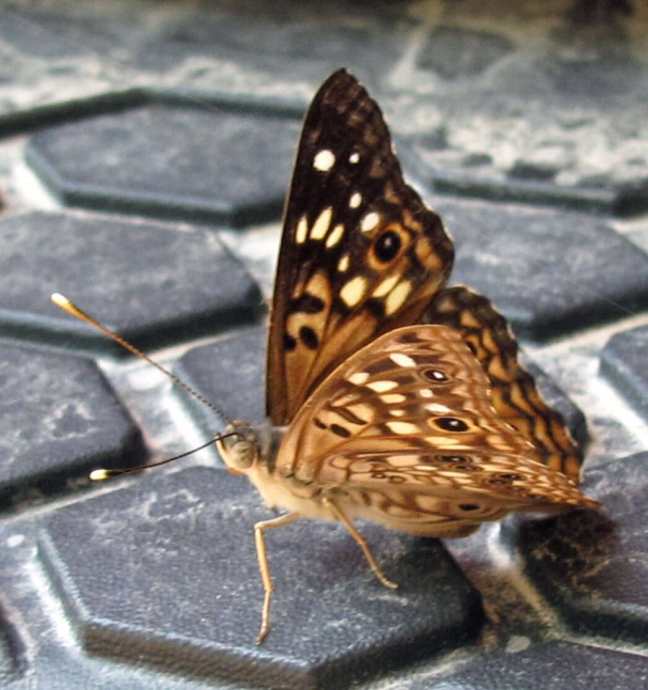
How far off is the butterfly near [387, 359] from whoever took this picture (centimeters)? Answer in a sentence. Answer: The camera is separated from the butterfly near [387, 359] by 15.8 centimetres.
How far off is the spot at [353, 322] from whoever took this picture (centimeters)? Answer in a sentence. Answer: The camera is separated from the spot at [353, 322] by 16.4 centimetres.
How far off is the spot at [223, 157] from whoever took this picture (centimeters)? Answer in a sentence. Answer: The camera is separated from the spot at [223, 157] by 23.1 centimetres.
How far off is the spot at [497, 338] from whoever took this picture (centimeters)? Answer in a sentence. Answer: The camera is separated from the spot at [497, 338] by 17.0 centimetres.
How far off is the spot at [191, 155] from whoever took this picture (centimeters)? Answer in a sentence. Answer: The camera is separated from the spot at [191, 155] by 23.2 centimetres.
